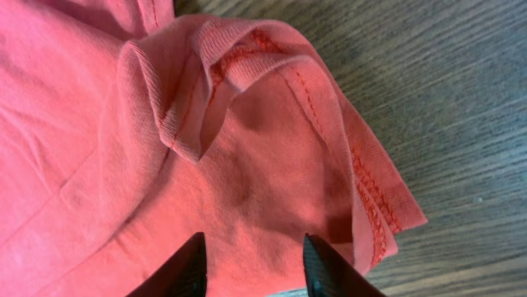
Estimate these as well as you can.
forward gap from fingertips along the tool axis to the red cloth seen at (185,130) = 1.4 cm.
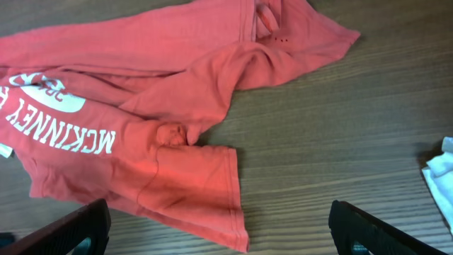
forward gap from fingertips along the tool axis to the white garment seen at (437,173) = 13.2 cm.
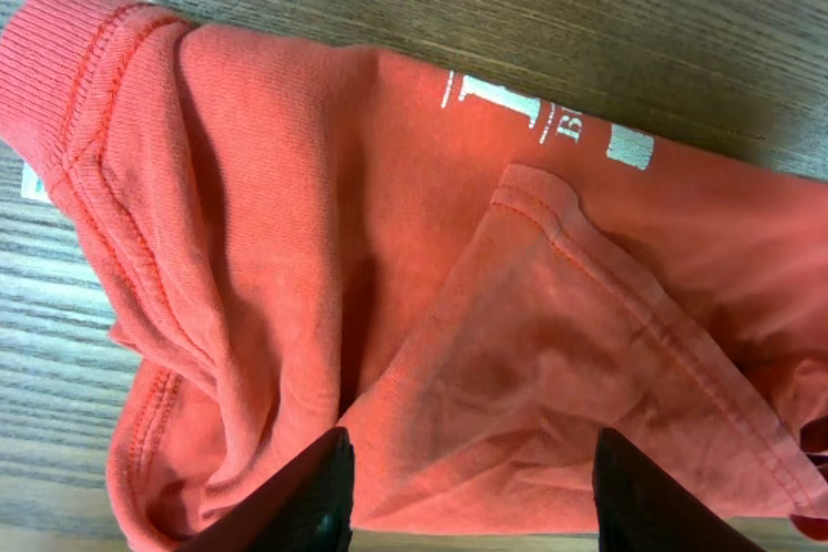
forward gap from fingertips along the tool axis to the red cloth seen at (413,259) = 6.7 cm.
